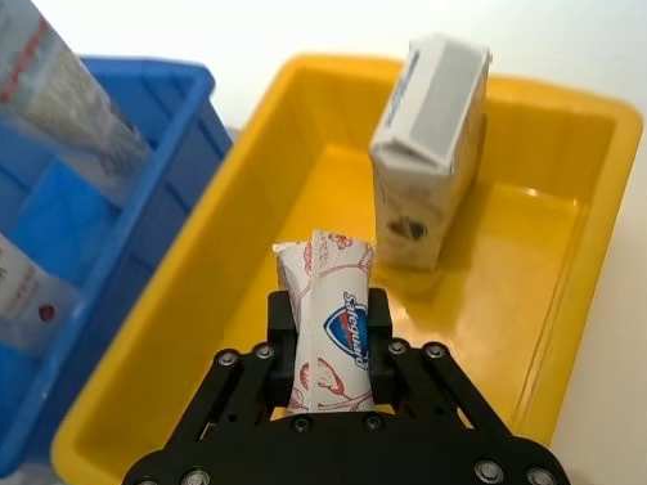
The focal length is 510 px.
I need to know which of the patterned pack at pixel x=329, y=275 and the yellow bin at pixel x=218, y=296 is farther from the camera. The yellow bin.
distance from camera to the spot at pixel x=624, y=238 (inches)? 10.6 in.
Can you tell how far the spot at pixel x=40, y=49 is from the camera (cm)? 23.9 cm.
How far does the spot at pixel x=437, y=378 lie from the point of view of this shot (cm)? 14.7 cm.
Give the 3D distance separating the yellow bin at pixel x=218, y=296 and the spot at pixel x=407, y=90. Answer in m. 0.144 m.
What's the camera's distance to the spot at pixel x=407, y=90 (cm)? 20.0 cm.
